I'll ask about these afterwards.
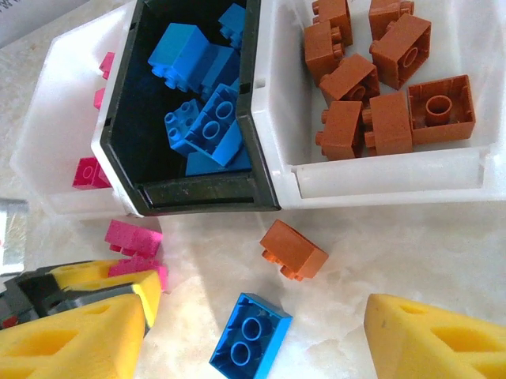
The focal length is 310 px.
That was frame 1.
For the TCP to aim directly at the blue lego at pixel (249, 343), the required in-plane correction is 0.003 meters to the left and 0.091 meters down.
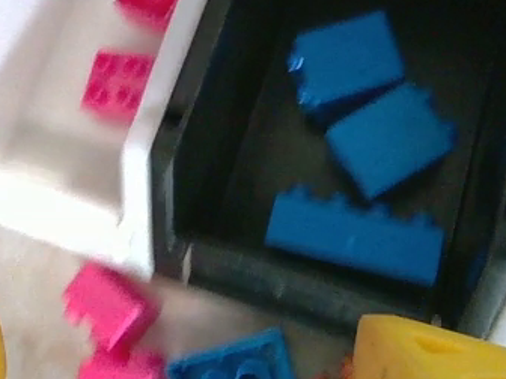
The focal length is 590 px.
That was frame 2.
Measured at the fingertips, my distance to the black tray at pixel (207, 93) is 0.135 meters.
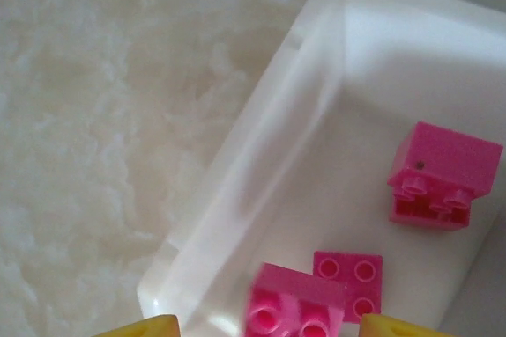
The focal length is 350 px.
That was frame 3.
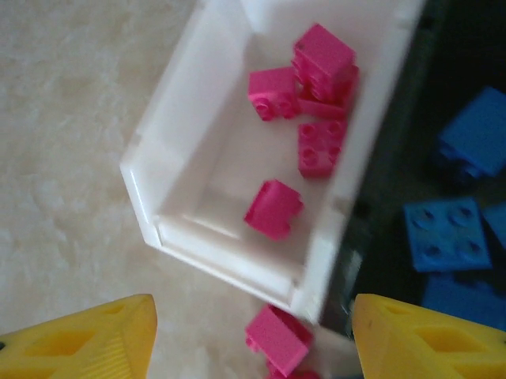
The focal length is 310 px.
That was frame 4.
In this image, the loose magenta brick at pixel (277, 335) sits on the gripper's right.
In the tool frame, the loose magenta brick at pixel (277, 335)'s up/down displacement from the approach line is 0.070 meters down.
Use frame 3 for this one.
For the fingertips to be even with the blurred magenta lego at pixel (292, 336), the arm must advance 0.018 meters.
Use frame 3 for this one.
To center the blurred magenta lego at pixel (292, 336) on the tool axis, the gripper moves 0.008 meters to the right and 0.021 meters down.
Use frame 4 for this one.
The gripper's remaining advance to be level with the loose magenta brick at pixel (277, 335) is 0.048 meters.
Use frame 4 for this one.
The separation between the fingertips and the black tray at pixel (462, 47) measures 0.176 meters.
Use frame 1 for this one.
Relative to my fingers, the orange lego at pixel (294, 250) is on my right.
